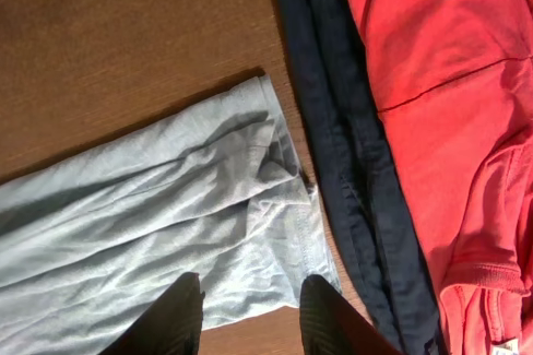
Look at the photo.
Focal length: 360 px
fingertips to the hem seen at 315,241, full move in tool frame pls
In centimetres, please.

right: 5.1cm, down: 10.4cm and forward: 15.9cm

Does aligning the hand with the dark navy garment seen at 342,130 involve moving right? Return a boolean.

true

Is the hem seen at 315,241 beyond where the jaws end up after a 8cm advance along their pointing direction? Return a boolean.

true

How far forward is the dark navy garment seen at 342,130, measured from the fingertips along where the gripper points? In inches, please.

approximately 6.6in

